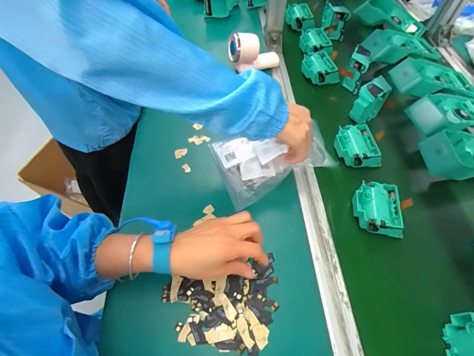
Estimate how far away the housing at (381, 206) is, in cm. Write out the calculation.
Opposite edges: (378, 182), (378, 234)
True size ≈ 8.3 cm
Size in pixels = 234 - 182 = 52 px
Focal length ≈ 270 px
Depth = focal length · true size / size in pixels = 270 · 8.3 / 52 = 43.1 cm
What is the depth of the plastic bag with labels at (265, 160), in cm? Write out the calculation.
Opposite edges: (221, 178), (319, 131)
True size ≈ 19.4 cm
Size in pixels = √((319 - 221)² + (178 - 131)²) = 109 px
Depth = focal length · true size / size in pixels = 270 · 19.4 / 109 = 48.1 cm
